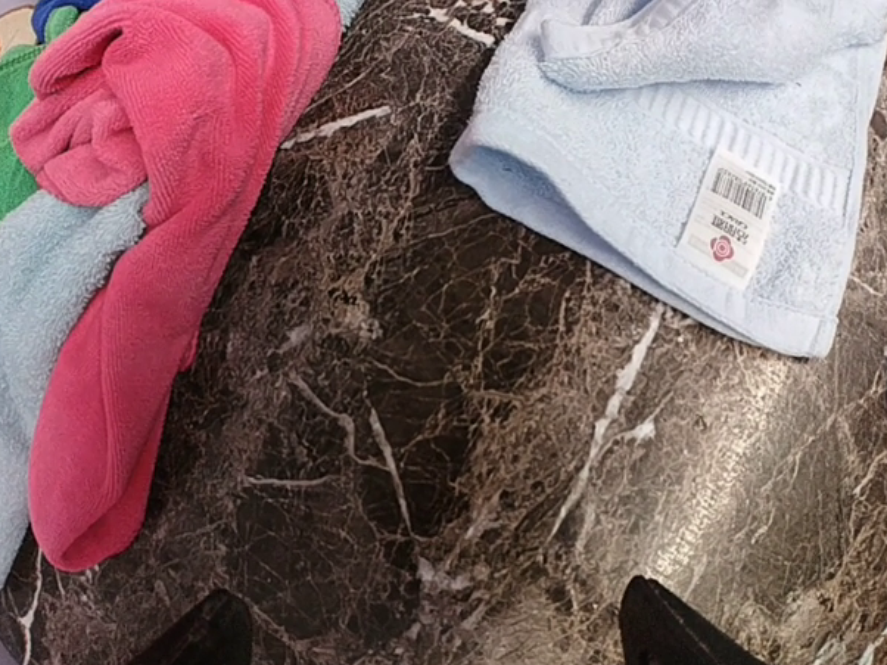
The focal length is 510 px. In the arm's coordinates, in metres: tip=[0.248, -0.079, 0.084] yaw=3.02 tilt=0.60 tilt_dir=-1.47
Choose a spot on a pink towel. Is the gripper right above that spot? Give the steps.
Pink towel: at (177, 90)
Where the gripper would land: (466, 542)
Gap right in the image ≈ -0.071 m
Gap up in the image ≈ 0.131 m
Image right, in the arm's axes = (cos(yaw), sin(yaw)) = (cos(3.02), sin(3.02)) = (-0.993, 0.121)
Image up, in the arm's axes = (-sin(yaw), cos(yaw)) = (-0.121, -0.993)
Move = gap right × image right + gap up × image up = -0.071 × (-0.993, 0.121) + 0.131 × (-0.121, -0.993) = (0.055, -0.139) m
Goal = tip + move = (0.248, -0.079) + (0.055, -0.139) = (0.303, -0.218) m
Length of the move = √(0.055² + (-0.139)²) = 0.149 m
Lined up (within 0.02 m)? 0.149 ≥ 0.02, so no
